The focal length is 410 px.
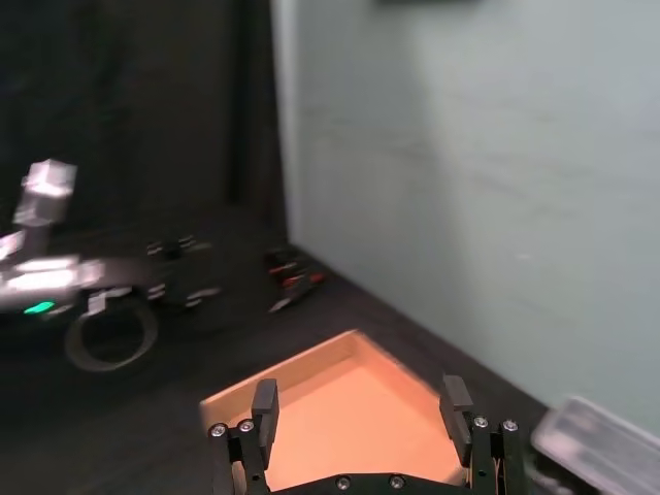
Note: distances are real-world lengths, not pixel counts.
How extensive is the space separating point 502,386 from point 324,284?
0.310m

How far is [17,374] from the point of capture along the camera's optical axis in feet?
1.528

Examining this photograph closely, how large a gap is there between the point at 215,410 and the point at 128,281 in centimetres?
17.0

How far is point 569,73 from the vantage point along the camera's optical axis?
0.599 m

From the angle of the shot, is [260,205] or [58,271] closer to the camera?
[58,271]

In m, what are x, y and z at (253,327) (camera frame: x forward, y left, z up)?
(0.570, 0.106, -0.111)

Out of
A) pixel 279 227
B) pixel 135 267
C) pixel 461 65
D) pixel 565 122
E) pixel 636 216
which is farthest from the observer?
pixel 279 227

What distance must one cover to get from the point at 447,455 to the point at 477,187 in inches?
20.12

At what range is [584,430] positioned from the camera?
1.264 feet

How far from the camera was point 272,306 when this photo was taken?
617 millimetres

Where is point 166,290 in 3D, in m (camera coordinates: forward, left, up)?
(0.464, 0.186, -0.048)

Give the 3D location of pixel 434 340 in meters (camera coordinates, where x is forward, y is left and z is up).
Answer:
(0.566, -0.147, -0.129)

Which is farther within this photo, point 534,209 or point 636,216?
point 534,209

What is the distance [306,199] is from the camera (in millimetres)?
1230

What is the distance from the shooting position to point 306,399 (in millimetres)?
462

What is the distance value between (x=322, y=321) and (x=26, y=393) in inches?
14.23

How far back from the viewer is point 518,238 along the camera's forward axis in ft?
2.393

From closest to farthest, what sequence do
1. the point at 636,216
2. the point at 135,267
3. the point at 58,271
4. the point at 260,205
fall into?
the point at 58,271, the point at 135,267, the point at 636,216, the point at 260,205

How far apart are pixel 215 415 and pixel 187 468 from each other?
0.053 metres

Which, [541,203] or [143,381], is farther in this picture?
[541,203]

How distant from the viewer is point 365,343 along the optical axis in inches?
19.66

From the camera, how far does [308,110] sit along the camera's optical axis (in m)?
1.108

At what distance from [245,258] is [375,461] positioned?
0.439 metres
